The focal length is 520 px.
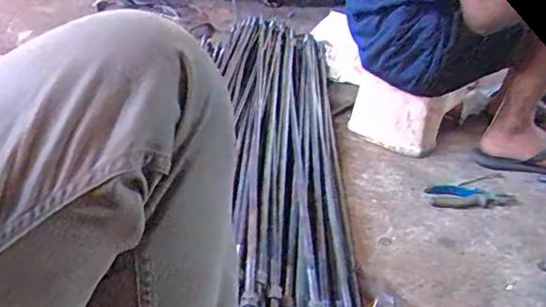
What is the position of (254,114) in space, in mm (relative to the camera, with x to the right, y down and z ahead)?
(-36, -76, 1021)

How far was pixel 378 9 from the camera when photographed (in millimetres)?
1017

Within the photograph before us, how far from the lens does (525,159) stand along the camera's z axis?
1145 mm

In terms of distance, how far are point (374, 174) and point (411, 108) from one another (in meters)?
0.162

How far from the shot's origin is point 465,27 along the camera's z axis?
1003 millimetres

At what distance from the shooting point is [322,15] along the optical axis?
1.894m

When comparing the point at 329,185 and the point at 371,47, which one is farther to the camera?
the point at 371,47

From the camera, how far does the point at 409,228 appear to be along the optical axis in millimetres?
955

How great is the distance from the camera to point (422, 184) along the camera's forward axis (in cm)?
106.2

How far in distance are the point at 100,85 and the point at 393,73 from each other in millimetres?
852

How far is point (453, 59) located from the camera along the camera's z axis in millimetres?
1090

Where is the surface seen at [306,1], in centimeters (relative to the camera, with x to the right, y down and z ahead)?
(15.3, -69.4, 239.2)

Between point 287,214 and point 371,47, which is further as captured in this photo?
point 371,47

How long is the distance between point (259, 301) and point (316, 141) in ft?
1.659

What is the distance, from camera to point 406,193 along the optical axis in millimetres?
1032

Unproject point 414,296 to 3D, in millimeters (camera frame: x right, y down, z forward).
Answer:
(220, 221, 813)

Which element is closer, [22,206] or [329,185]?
[22,206]

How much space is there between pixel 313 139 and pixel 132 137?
78.6 cm

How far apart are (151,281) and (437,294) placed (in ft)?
2.008

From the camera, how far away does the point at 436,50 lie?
1.050 m

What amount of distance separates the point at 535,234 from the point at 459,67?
0.379 meters

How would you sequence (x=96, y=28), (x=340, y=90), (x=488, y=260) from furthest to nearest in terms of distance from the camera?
(x=340, y=90) > (x=488, y=260) > (x=96, y=28)

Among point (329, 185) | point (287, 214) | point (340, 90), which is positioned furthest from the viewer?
point (340, 90)
